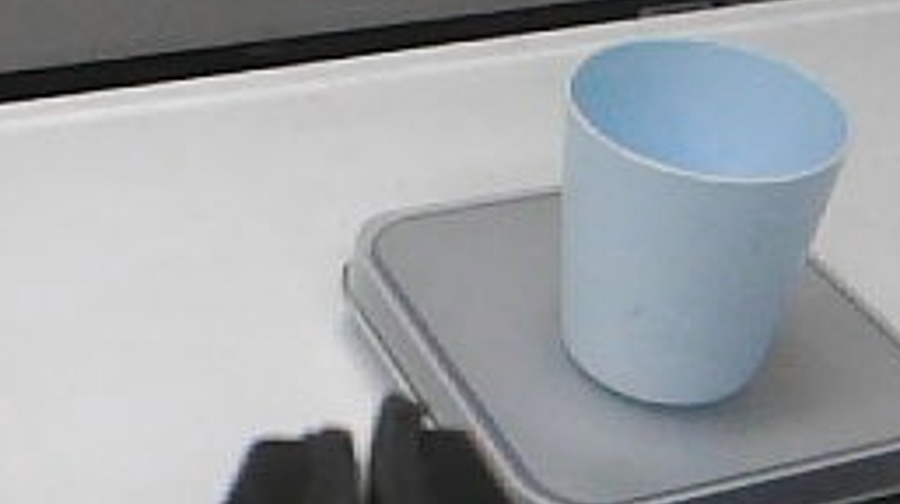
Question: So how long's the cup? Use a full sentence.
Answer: The physical length of the cup comes to roughly 10.2 cm.

